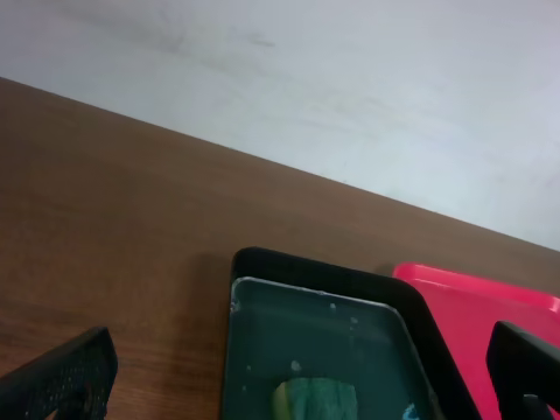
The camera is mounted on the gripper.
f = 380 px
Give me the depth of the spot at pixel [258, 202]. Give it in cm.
Approx. 50.4 centimeters
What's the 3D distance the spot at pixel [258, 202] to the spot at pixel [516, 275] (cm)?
Approx. 40.9 centimeters
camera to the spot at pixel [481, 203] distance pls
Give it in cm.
Approx. 65.6 centimeters
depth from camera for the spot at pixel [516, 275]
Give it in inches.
Approx. 21.9 inches
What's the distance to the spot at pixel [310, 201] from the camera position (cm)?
Approx. 55.4 centimeters
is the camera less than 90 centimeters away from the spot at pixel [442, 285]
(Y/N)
Y
